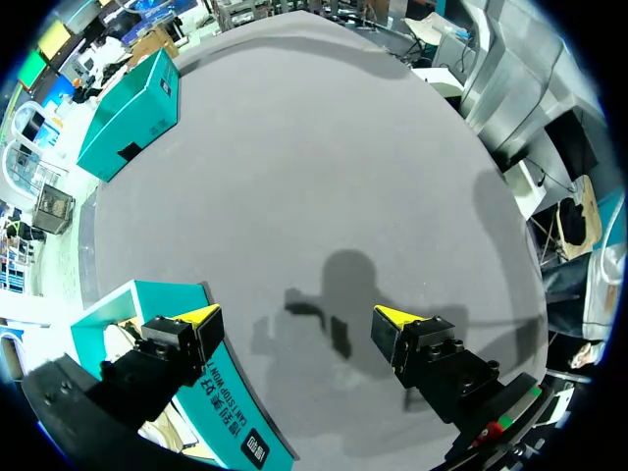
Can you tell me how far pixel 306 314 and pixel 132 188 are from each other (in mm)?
478

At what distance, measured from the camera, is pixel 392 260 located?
0.902ft

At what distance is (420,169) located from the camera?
30.1cm

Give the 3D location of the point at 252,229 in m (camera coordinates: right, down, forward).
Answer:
(-0.082, -0.009, 0.304)

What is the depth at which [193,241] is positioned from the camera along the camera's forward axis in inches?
12.18

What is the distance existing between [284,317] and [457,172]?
0.383 metres

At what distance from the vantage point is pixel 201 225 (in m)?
0.314

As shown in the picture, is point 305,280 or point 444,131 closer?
point 305,280

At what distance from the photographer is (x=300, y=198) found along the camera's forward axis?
1.011 feet

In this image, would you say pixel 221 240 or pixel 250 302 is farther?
pixel 221 240

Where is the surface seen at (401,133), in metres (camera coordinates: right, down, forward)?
(0.172, -0.184, 0.320)

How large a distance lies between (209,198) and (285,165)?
14.1cm

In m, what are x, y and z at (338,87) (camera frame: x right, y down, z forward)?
(0.065, -0.313, 0.359)

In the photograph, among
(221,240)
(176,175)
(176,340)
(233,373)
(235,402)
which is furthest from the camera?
(176,175)

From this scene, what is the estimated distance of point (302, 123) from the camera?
0.342 m

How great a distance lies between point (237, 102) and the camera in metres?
0.376

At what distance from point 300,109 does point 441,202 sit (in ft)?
1.005

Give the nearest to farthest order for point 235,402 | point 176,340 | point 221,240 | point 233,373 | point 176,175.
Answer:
point 176,340 < point 235,402 < point 233,373 < point 221,240 < point 176,175

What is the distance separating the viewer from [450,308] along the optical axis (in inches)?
9.75

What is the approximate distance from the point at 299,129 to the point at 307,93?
0.108 m

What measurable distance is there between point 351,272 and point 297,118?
28.9 cm

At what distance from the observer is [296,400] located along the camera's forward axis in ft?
0.784

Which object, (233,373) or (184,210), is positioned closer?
(233,373)
